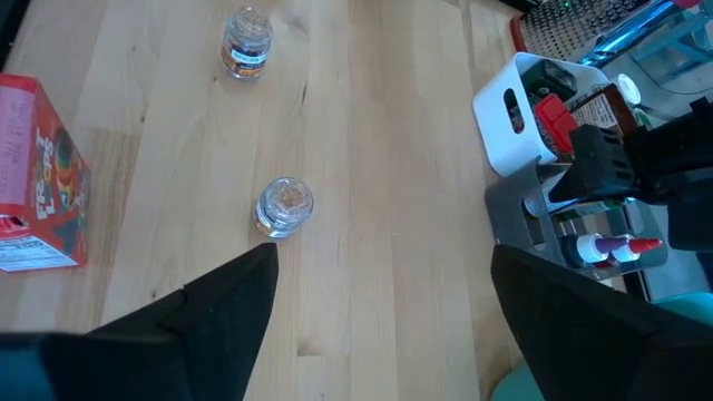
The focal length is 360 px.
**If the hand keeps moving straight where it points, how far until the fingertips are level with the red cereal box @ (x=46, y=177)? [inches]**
3.0 in

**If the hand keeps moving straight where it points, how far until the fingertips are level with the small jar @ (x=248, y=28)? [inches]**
9.5 in

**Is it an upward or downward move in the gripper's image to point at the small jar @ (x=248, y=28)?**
up

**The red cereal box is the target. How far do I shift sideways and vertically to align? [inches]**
6.6 in to the left / 0.1 in up

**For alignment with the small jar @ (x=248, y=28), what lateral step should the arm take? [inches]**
4.0 in to the left

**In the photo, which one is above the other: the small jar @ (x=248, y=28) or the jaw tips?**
the small jar @ (x=248, y=28)

